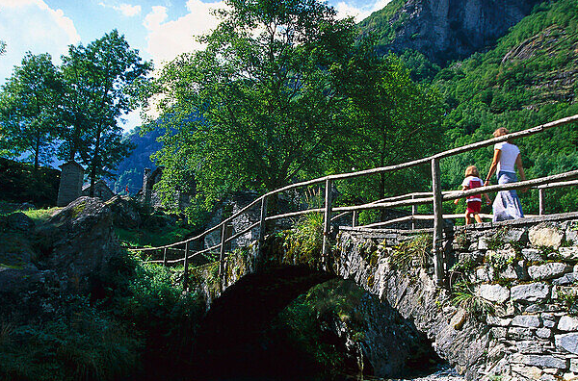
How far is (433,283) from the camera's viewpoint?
568cm

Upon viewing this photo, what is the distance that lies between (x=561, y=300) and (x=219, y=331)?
11757mm

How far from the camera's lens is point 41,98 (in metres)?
30.8

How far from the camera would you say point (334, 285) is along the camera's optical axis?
567 inches

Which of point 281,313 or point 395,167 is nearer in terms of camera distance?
point 395,167

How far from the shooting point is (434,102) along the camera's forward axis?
26.1 meters

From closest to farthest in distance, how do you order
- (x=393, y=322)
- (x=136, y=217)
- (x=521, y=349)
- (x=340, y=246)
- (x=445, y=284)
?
(x=521, y=349) < (x=445, y=284) < (x=340, y=246) < (x=393, y=322) < (x=136, y=217)

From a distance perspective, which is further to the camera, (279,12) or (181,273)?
(279,12)

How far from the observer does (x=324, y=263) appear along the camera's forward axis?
8.33 m

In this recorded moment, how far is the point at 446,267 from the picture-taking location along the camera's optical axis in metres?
5.55

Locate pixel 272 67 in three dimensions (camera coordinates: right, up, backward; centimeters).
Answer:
(-66, 550, -1927)

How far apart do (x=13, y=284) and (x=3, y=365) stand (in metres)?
2.13

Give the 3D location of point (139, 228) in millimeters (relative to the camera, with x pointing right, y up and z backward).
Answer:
(-9845, -2617, -28427)

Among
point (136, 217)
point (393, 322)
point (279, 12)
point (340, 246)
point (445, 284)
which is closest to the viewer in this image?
point (445, 284)

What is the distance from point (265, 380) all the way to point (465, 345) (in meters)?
8.09

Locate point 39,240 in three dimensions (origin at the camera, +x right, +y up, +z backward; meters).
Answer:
(-7.27, -1.50, -12.77)

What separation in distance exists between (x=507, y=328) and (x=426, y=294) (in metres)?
1.22

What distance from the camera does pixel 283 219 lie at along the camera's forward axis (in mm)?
11339

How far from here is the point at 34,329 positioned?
10.3 metres

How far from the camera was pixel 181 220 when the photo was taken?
31.0 m

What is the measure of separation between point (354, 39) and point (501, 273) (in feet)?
58.9

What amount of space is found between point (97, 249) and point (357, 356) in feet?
29.3
